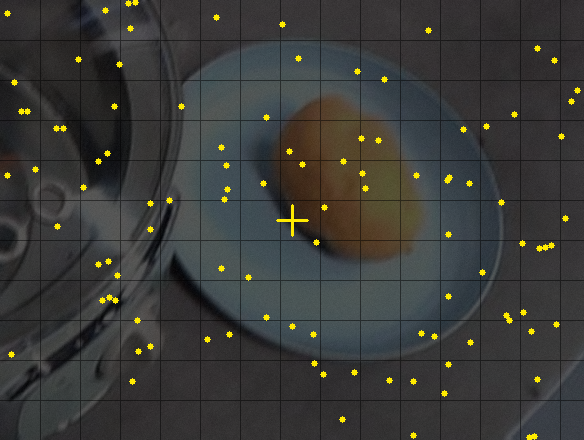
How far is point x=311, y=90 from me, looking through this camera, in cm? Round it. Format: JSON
{"result_cm": 55}

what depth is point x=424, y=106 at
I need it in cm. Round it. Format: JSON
{"result_cm": 56}

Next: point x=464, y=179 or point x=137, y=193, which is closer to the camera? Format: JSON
{"result": "point x=137, y=193"}

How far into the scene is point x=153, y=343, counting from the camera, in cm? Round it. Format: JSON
{"result_cm": 35}

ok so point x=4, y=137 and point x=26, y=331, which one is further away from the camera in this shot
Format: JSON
{"result": "point x=4, y=137"}

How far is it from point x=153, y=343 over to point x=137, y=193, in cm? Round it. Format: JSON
{"result_cm": 6}

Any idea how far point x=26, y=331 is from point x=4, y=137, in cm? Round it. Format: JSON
{"result_cm": 14}

